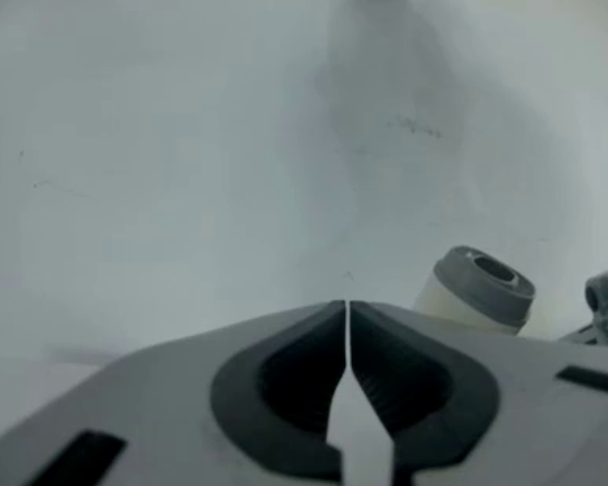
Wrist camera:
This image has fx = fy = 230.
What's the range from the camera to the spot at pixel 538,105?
9.3 in.
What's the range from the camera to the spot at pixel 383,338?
3.3 in.
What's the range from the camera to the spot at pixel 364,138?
9.7 in.
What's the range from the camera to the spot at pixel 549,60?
8.4 in.
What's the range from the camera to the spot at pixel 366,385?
4.1 in.
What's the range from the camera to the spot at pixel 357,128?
9.6 in.
